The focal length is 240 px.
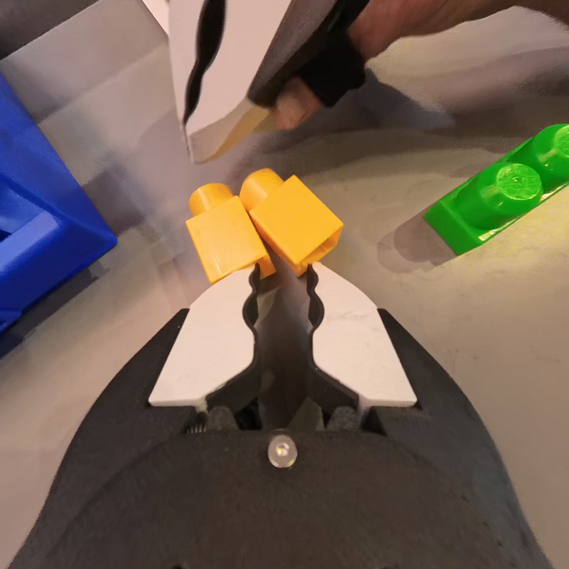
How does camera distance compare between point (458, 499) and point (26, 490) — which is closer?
point (458, 499)

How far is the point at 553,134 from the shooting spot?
0.11 m

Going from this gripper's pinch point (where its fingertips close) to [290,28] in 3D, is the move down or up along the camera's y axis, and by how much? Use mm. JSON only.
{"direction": "up", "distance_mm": 74}

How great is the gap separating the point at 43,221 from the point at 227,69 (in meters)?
0.11

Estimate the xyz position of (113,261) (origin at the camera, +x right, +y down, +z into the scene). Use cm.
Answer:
(-11.4, -1.5, 15.9)

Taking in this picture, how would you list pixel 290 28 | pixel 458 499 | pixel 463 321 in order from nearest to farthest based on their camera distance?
pixel 458 499
pixel 290 28
pixel 463 321

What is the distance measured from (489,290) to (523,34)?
0.18 m

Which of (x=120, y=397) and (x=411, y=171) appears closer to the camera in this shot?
(x=120, y=397)

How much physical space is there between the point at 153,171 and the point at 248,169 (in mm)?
69

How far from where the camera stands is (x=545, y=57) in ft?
0.52

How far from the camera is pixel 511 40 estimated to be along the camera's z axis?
16.2 cm

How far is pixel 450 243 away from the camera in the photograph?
0.14m

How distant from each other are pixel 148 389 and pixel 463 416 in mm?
81

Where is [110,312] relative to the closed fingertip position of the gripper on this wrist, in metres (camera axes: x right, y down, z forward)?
(-0.111, 0.028, 0.010)

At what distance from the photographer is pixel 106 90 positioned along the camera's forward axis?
18.5 centimetres

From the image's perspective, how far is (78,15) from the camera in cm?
20.1

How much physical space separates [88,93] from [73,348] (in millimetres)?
193

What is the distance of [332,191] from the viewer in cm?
15.5

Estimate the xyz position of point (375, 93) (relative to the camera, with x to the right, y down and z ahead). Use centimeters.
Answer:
(6.3, -13.1, 16.4)

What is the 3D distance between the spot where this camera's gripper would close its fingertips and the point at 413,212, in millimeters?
87

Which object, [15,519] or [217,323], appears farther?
[15,519]

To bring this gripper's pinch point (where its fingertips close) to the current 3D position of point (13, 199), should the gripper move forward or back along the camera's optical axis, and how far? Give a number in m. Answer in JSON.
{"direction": "forward", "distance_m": 0.029}

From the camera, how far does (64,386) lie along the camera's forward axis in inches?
5.78

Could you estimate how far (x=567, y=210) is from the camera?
139 millimetres

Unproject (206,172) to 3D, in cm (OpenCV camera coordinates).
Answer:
(-5.4, -7.8, 16.5)

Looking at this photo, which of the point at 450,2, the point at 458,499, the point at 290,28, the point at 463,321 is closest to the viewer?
the point at 458,499

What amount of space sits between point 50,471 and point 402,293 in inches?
9.03
